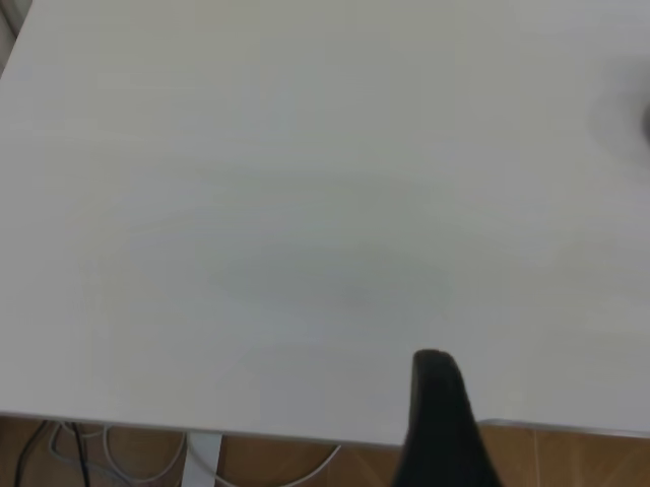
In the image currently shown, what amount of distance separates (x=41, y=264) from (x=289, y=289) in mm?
200

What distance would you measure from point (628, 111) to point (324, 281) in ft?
1.109

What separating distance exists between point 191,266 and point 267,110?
16.9cm

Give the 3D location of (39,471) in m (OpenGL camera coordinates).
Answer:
(-0.623, -0.471, -1.337)

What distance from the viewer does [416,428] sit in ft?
0.318

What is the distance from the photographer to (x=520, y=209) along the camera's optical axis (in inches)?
21.41

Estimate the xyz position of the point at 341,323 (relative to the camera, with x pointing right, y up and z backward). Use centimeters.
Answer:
(0.8, -5.8, -49.3)

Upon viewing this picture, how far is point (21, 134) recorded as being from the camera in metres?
0.556

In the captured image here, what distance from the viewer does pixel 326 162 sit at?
55.7cm

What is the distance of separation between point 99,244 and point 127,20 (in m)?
0.245

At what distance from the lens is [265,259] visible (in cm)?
51.4

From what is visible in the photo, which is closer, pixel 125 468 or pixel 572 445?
pixel 125 468

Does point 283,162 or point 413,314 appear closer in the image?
point 413,314

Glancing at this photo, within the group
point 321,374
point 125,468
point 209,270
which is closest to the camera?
point 321,374

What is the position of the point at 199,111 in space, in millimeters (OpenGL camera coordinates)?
(-122, 129, -575)

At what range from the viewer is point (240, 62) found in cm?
60.1

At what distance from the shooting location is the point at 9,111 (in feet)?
1.857

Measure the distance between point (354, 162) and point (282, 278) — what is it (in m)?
0.129

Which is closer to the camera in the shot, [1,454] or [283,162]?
[283,162]

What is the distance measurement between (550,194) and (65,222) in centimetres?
41.6

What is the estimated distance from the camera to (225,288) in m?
0.502

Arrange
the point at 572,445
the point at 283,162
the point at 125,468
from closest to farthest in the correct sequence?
the point at 283,162 → the point at 125,468 → the point at 572,445

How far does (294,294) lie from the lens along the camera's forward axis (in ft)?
1.646
